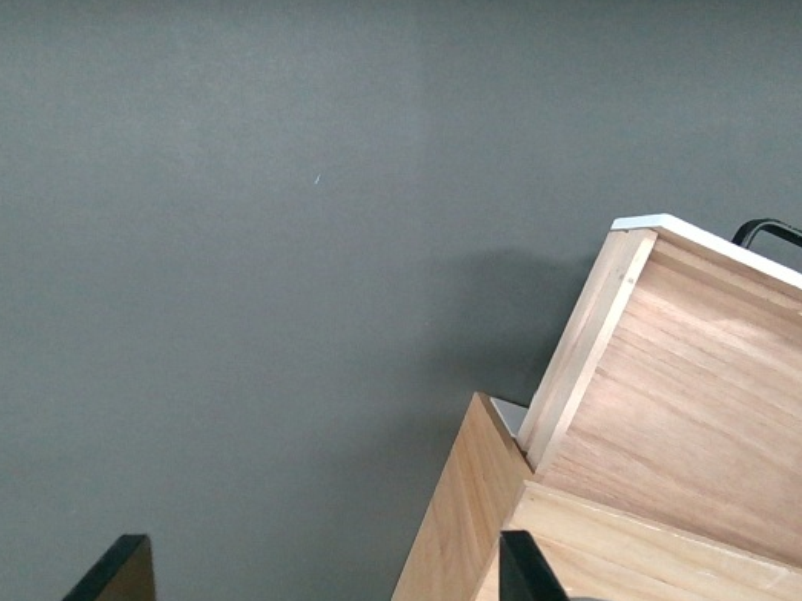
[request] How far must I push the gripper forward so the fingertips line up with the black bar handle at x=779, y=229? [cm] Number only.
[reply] 26.5
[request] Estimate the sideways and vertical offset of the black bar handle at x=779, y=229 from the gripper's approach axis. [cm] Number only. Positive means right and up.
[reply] (30.3, 12.3)
